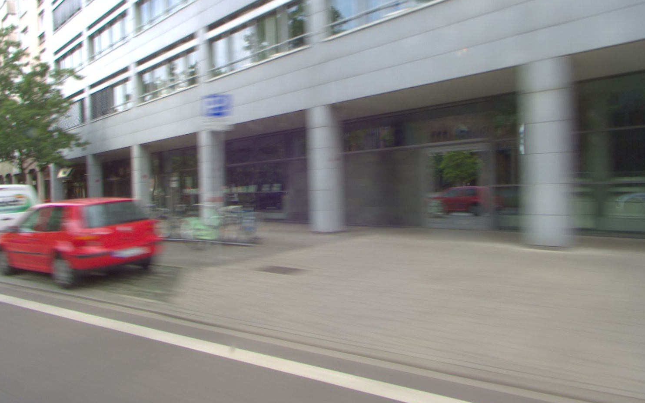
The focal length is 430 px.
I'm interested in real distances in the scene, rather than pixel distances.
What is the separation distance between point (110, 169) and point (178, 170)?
616cm

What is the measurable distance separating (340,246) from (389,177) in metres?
4.76

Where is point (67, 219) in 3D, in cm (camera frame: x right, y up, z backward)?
(-429, -30, -692)

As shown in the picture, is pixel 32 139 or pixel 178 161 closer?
pixel 32 139

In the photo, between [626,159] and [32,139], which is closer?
[626,159]

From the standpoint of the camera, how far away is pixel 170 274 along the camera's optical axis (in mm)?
7716

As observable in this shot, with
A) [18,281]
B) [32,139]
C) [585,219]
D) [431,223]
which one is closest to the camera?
[18,281]

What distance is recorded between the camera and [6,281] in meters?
7.67

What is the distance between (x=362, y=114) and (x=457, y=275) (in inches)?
320

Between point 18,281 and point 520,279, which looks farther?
point 18,281

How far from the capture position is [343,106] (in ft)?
41.9

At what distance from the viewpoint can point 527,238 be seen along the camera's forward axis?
1068 centimetres

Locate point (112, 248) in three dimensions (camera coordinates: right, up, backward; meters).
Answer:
(-3.49, -0.75, -6.91)

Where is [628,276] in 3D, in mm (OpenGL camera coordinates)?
(4587, -1086, -6736)

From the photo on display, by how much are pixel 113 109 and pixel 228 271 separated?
61.4 feet

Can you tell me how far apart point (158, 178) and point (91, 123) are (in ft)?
16.0

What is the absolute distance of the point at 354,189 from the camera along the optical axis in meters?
15.1

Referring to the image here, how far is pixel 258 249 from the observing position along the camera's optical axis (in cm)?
1006

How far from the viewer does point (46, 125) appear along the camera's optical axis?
19513 millimetres

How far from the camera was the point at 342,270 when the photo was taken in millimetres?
7534

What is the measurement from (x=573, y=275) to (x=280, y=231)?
885cm

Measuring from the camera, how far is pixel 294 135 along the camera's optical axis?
1887cm

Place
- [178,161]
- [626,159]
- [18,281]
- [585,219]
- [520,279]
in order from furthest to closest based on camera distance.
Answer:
1. [178,161]
2. [626,159]
3. [585,219]
4. [18,281]
5. [520,279]
